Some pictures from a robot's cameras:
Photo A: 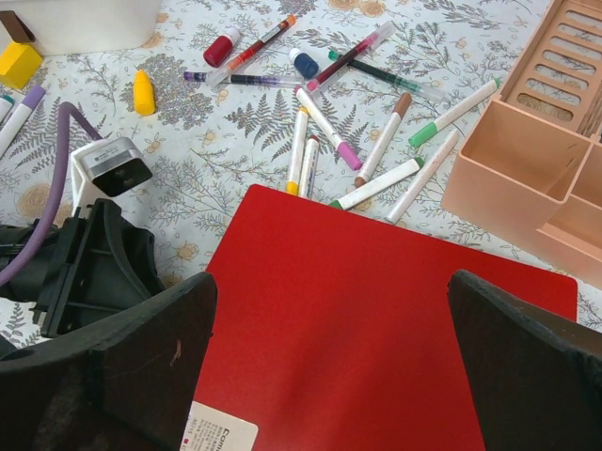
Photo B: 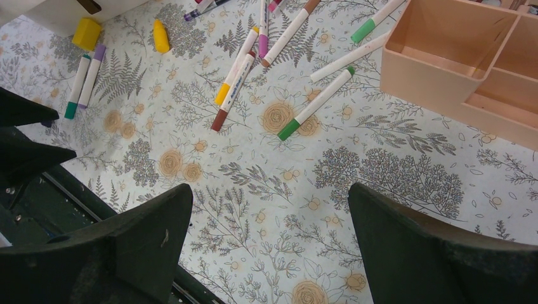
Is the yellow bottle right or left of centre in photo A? left
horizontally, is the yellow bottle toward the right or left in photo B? left
